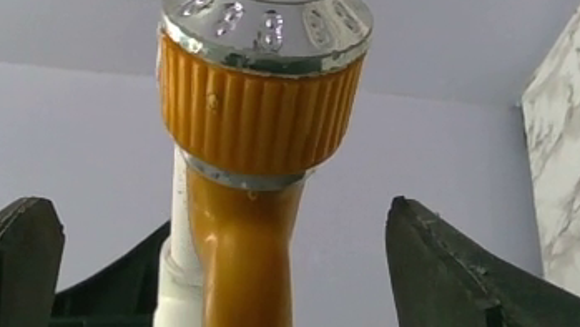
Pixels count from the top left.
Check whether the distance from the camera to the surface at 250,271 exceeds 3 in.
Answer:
yes
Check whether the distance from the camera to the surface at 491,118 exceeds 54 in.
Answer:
no
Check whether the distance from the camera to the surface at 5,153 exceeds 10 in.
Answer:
yes
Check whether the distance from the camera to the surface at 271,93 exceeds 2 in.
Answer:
yes
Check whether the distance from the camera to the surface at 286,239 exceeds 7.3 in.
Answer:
no
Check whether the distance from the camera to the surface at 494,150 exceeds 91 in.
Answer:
no
